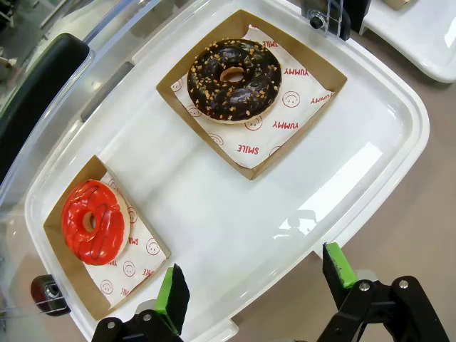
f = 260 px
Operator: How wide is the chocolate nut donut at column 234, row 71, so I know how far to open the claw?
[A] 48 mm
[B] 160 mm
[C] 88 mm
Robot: C
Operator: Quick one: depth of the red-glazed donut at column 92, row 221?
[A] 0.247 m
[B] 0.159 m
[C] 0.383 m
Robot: A
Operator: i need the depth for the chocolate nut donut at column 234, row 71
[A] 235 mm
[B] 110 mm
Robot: A
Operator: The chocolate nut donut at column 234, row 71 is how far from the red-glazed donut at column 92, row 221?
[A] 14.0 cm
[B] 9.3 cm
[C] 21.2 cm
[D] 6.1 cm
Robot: C
